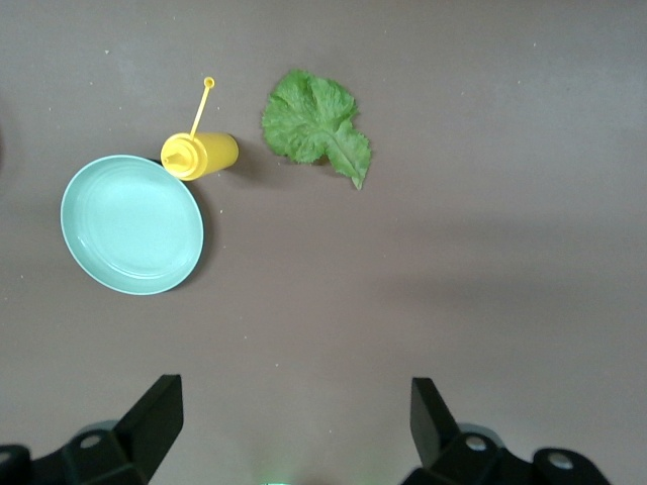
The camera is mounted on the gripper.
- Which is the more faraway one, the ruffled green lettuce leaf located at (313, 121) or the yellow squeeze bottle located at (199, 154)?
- the ruffled green lettuce leaf
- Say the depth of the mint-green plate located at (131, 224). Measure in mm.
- approximately 555 millimetres
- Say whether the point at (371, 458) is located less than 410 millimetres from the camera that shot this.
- no
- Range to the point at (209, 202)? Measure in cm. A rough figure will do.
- approximately 55 centimetres
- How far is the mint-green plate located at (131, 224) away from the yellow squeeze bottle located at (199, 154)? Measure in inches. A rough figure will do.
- approximately 9 inches
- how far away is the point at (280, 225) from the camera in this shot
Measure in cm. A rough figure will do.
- approximately 56 centimetres
